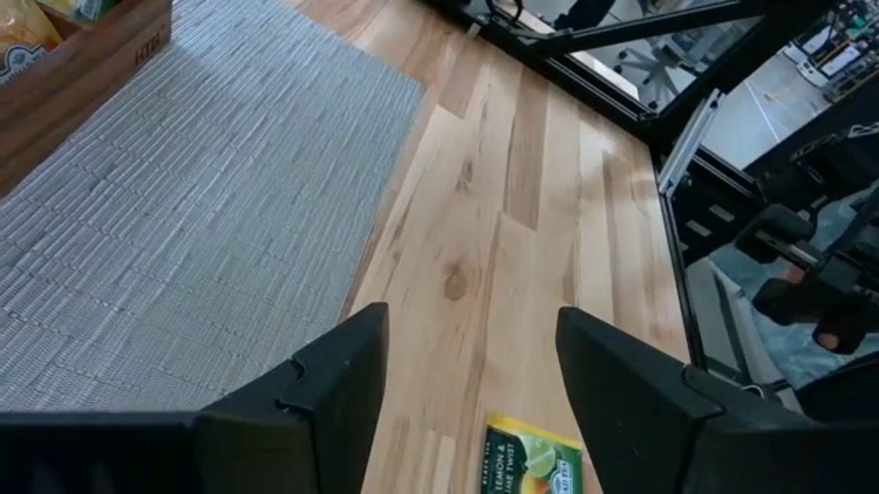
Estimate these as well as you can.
- Where do I need to move, side to side and up and down, to be pointing at the yellow-green tea packet at (x=532, y=460)?
A) left: 1.9 inches, up: 6.7 inches
B) right: 1.9 inches, down: 6.7 inches
C) right: 1.9 inches, up: 6.7 inches
D) left: 1.9 inches, down: 6.7 inches
- B) right: 1.9 inches, down: 6.7 inches
- Along the approach direction, how far must the gripper still advance to reach the yellow-green tea packet at (x=532, y=460)?
A) 7.2 inches
B) 5.0 inches
- B) 5.0 inches
